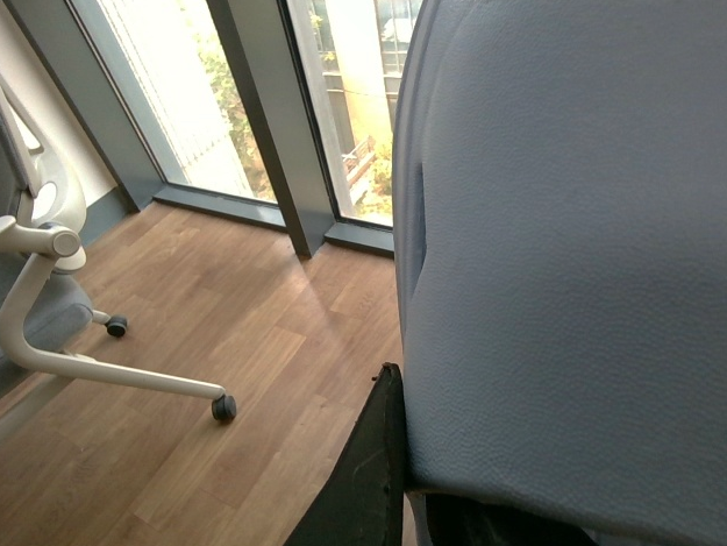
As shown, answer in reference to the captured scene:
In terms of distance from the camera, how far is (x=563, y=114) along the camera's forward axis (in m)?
0.067

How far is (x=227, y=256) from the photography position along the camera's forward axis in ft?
4.569

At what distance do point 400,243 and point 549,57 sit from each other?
4.6 cm

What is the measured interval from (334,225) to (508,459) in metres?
1.300

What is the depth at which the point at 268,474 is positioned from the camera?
852 millimetres

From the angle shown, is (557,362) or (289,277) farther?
(289,277)

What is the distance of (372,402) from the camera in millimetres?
82

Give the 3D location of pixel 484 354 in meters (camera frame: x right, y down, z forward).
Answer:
(0.018, 0.012, 0.068)

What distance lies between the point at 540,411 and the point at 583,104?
0.043 metres

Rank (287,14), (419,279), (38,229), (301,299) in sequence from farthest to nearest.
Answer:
(301,299) > (287,14) > (38,229) > (419,279)

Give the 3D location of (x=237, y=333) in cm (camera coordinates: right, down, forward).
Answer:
(-31.0, 15.0, 114.3)

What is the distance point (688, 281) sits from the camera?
58mm

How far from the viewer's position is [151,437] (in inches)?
38.05

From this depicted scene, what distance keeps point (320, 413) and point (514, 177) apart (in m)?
0.914

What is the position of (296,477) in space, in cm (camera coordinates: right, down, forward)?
(-12.3, 37.2, 83.4)

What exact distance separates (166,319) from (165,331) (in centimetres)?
4.5

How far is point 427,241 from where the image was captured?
8.3 cm

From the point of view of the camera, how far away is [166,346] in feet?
3.804

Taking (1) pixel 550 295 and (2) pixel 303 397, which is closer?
(1) pixel 550 295

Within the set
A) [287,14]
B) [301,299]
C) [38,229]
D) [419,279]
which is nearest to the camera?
[419,279]

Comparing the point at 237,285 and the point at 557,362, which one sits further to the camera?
the point at 237,285

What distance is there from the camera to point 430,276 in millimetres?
81

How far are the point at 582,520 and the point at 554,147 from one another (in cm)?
5.0
